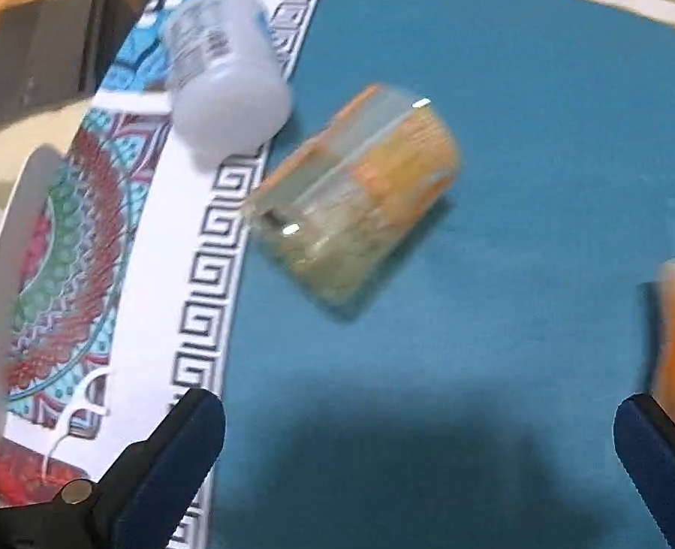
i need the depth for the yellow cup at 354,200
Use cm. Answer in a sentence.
The z-distance from the camera to the yellow cup at 354,200 is 16.9 cm.
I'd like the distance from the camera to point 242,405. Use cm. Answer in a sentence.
Looking through the camera, point 242,405 is about 20.4 cm away.
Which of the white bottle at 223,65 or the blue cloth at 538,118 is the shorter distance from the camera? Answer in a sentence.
Comparing the white bottle at 223,65 with the blue cloth at 538,118, the nearer to the camera is the white bottle.
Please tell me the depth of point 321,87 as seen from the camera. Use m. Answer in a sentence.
In camera coordinates, point 321,87 has a depth of 0.250 m.
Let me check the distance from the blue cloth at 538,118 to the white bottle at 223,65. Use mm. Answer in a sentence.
The distance of the blue cloth at 538,118 from the white bottle at 223,65 is about 175 mm.
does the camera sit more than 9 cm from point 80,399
Yes
